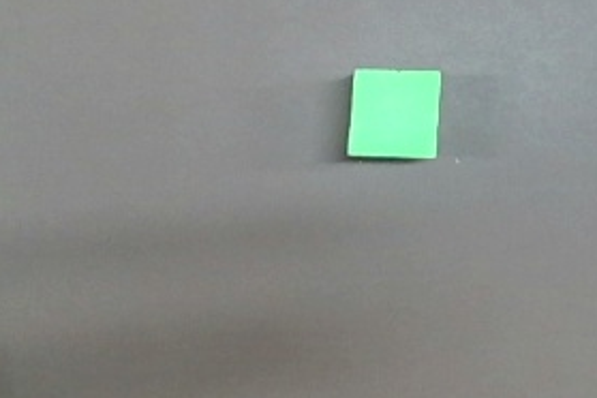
- Suppose I mirror this picture across its vertical axis. Would the small matte green cube near <394, 103> then appear on the right or left?
- left
- The small matte green cube near <394, 103> would fall on which page of a book spread, right or left, if the image is printed mirrored?
- left
